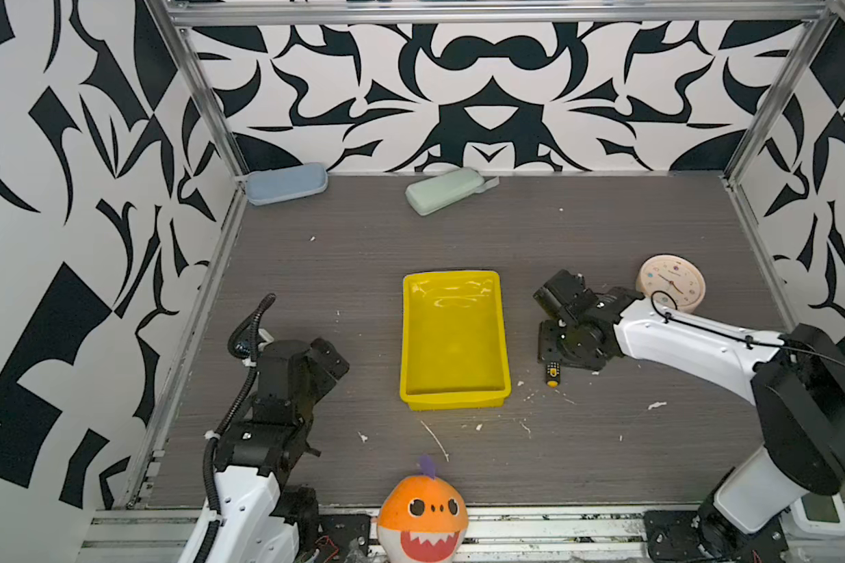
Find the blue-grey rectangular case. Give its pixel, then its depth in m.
(273, 185), 1.190 m
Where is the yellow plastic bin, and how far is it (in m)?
(453, 356), 0.938 m
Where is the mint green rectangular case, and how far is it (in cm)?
(426, 198), 116.4 cm
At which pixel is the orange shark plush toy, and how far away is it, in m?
(422, 520), 0.696 m
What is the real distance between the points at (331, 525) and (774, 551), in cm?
63.9
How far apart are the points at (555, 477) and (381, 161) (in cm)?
78.3
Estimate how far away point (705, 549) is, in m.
0.727
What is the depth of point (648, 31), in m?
1.017
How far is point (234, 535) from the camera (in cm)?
49.9
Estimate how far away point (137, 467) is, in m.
0.866
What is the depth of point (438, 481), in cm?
74.6
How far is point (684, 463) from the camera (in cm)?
82.3
